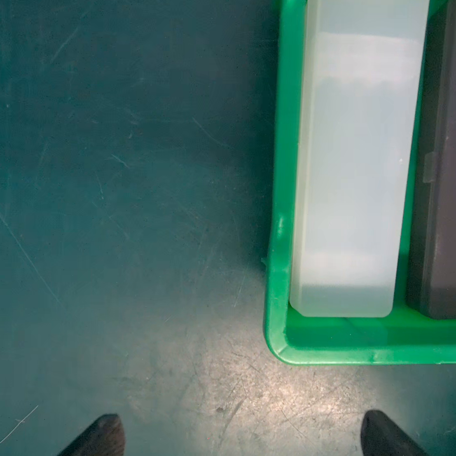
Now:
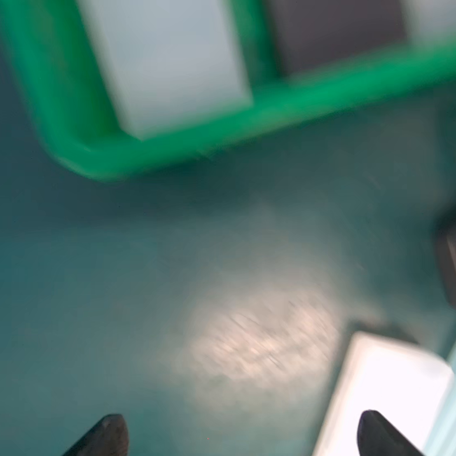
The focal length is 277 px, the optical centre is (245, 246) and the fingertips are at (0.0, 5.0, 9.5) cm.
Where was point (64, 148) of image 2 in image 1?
[272, 337]
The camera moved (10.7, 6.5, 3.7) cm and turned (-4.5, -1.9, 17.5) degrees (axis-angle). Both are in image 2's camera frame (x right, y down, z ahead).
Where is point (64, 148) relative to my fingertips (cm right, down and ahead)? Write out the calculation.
In image 1: (272, 337)
Lens distortion: small
With the camera's turn undone = (272, 337) rotated by (4.5, 1.9, -17.5) degrees = (303, 301)
Shift in x = 303 - 64 = 239 px
Pixels from centre = 303 - 245 = 58 px
Depth = (focal length × move right - pixels from centre × move ahead) / shift = (277 × 10.7 - 58 × 3.7) / 239 = (2963.9 - 214.6) / 239 = 2749.3 / 239 = 11.5 cm
Right of the camera ≈ -7.5 cm
Down from the camera ≈ -3.9 cm
Offset = (right, down, depth) - fingertips = (-7.5, -3.9, 11.5) - (0.0, 5.0, 9.5) = (-7.5, -8.9, 2.0) cm
Between the fingers? no
